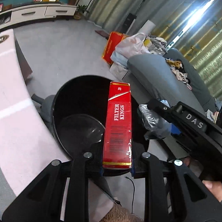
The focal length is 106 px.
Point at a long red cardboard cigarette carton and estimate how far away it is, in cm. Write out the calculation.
Position in the image: (117, 129)
Endpoints: (105, 125), (131, 126)
Apparent size = √((131 − 105)² + (126 − 125)²) = 26 px
Actual size ≈ 2.4 cm
Depth = focal length × actual size / apparent size = 106 × 2.4 / 26 = 9.8 cm
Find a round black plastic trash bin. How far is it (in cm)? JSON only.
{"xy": [79, 108], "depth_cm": 33.5}
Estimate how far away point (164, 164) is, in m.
0.072
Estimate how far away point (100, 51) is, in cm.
118.9
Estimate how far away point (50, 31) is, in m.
0.942
